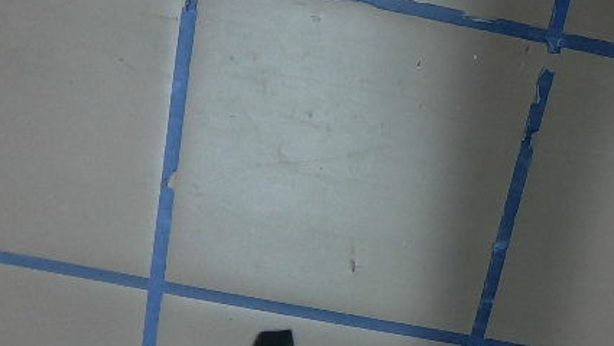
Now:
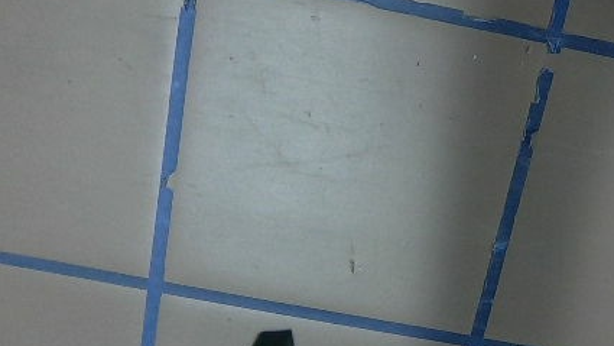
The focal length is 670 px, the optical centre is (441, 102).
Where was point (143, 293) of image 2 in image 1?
[144, 293]
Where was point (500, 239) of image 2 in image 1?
[500, 239]
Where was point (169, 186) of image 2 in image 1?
[170, 186]
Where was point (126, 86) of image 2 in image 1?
[127, 86]
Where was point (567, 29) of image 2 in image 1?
[566, 29]
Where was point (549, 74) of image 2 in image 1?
[549, 74]
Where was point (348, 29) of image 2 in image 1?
[349, 30]
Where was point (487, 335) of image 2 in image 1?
[488, 335]
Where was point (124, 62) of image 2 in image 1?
[126, 63]
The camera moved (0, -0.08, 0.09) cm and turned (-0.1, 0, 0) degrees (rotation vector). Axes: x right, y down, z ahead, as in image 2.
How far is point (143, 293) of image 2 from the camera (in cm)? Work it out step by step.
In image 1: (144, 293)
Lens distortion: small
Without the rotation = (144, 293) rotated by (0.1, 0, 0) degrees = (144, 292)
Parallax in x = 144 − 143 = 1 px, too small to triangulate
Depth by eye ≈ 48.8 cm
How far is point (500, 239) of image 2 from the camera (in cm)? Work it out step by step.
In image 1: (500, 239)
Lens distortion: small
Without the rotation = (500, 239) rotated by (0.1, 0, 0) degrees = (500, 238)
Parallax in y = 238 − 239 = -1 px, too small to triangulate
Depth by eye ≈ 48.1 cm
